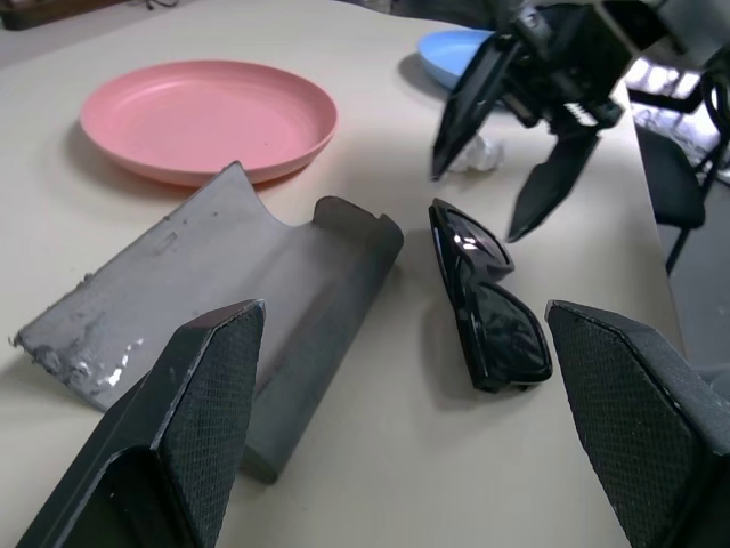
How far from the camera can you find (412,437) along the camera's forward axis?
19.5 centimetres

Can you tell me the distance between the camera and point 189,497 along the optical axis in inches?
2.48

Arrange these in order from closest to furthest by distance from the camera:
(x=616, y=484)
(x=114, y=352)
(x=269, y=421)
(x=616, y=484) < (x=269, y=421) < (x=114, y=352)

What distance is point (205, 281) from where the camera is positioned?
9.69 inches

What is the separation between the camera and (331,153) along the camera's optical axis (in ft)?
1.209

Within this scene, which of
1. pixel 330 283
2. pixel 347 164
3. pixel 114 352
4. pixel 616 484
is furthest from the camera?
pixel 347 164

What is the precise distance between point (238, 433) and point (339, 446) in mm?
116

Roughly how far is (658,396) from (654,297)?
255 millimetres

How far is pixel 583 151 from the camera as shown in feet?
0.752

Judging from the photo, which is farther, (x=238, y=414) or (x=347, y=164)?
(x=347, y=164)

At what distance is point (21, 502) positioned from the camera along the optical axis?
0.160 m

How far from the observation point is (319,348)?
0.191m

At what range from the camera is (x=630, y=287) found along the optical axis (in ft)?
0.931

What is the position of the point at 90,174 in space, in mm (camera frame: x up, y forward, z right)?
(72, 311, -192)

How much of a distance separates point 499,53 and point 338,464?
0.676ft

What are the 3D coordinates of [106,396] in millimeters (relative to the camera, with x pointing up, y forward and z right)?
(-51, 189, -110)

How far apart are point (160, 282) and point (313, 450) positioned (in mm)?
118

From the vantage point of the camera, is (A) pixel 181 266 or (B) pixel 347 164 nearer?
(A) pixel 181 266

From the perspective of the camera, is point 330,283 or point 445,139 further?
point 330,283

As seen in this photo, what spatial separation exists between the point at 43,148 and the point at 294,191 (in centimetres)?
18.9

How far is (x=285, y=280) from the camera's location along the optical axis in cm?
25.7

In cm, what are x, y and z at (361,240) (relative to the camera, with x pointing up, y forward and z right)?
(2.1, 26.1, -0.3)

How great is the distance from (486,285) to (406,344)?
5.3 centimetres
